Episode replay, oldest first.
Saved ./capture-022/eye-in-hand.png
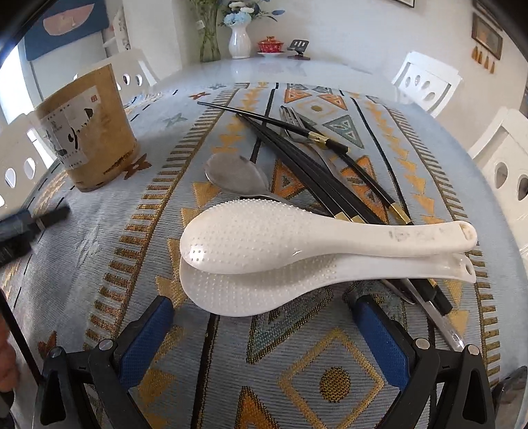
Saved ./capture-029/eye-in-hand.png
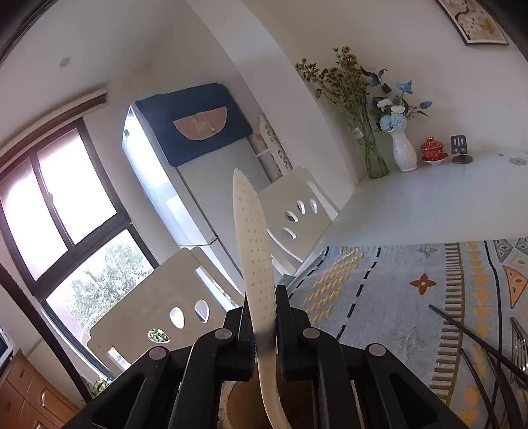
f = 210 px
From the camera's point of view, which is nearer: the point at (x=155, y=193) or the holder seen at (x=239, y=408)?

the holder seen at (x=239, y=408)

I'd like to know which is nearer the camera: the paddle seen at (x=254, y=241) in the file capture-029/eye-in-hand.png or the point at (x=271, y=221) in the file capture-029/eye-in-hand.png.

the paddle seen at (x=254, y=241) in the file capture-029/eye-in-hand.png

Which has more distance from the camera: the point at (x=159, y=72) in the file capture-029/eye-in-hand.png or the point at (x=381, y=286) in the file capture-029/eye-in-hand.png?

the point at (x=159, y=72) in the file capture-029/eye-in-hand.png

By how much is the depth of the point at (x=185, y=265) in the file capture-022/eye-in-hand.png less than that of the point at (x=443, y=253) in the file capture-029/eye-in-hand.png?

160 millimetres

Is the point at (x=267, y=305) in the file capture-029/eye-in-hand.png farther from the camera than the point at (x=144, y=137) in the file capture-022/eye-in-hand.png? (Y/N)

N

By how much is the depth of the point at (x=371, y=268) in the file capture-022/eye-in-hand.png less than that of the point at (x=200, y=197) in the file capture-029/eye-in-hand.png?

857 millimetres

